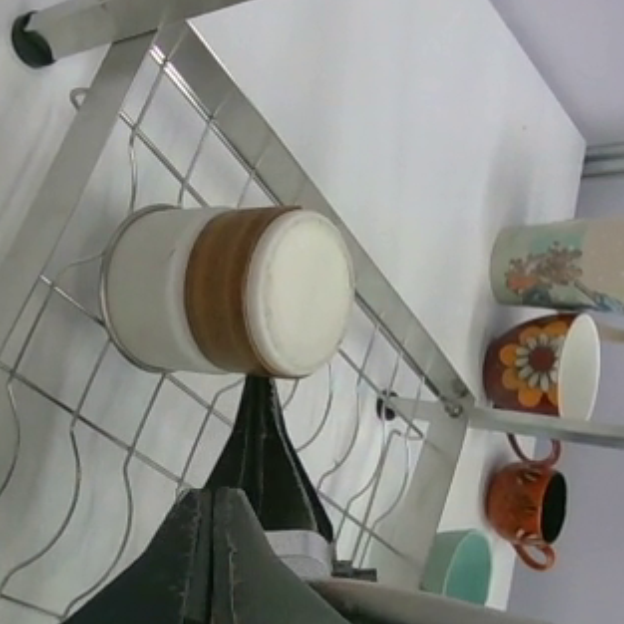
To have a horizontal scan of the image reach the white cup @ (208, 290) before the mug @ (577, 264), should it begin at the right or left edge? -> left
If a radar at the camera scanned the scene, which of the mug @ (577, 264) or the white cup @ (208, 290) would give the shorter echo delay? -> the white cup
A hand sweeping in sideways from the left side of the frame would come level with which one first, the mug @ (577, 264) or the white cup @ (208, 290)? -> the white cup
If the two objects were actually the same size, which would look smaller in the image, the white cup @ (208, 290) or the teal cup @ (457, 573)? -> the teal cup
